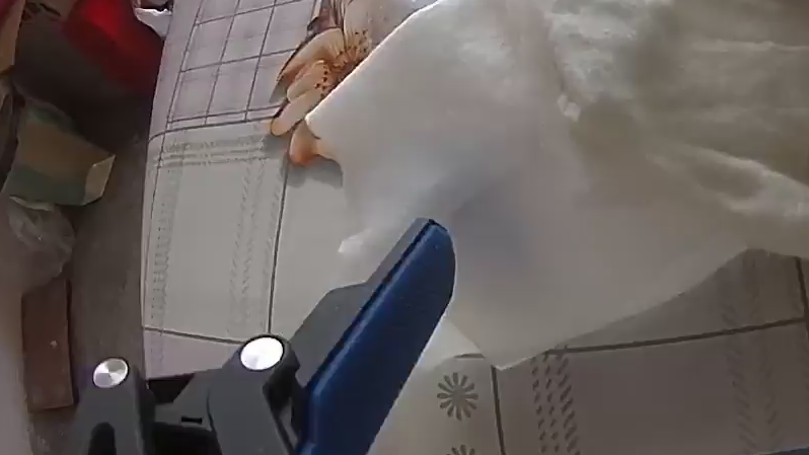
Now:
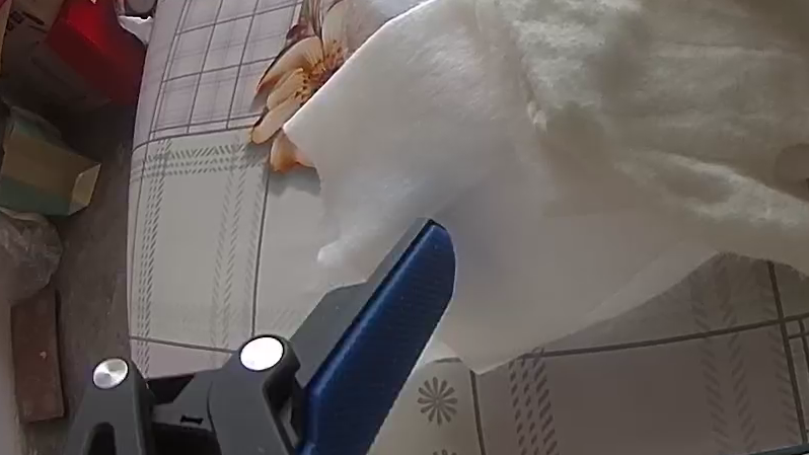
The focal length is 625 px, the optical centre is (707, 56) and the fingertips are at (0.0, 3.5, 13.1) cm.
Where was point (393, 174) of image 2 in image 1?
[419, 165]
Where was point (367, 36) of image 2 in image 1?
[393, 28]
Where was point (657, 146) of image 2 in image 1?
[689, 139]
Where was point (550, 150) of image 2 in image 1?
[582, 142]
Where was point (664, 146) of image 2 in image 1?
[696, 140]
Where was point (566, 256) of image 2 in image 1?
[594, 251]
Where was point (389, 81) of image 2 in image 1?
[416, 72]
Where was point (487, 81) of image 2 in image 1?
[517, 72]
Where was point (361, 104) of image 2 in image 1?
[386, 95]
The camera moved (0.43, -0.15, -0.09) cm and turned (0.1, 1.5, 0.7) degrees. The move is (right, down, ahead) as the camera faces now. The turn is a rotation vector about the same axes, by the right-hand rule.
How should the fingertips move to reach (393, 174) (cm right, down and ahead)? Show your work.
Same point in image 1: (419, 165)
Lens distortion: too large to triangulate
Depth ≈ 15.3 cm
Right of the camera ≈ -8.6 cm
Down from the camera ≈ 3.2 cm
From the fingertips = (right, down, depth) − fingertips = (-8.6, 3.2, 15.3) − (0.0, 3.5, 13.1) = (-8.6, -0.3, 2.2) cm
Between the fingers? no
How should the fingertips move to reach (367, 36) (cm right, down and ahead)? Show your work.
Same point in image 1: (393, 28)
Lens distortion: too large to triangulate
Depth ≈ 16.8 cm
Right of the camera ≈ -10.2 cm
Down from the camera ≈ -0.6 cm
From the fingertips = (right, down, depth) − fingertips = (-10.2, -0.6, 16.8) − (0.0, 3.5, 13.1) = (-10.2, -4.1, 3.7) cm
Between the fingers? no
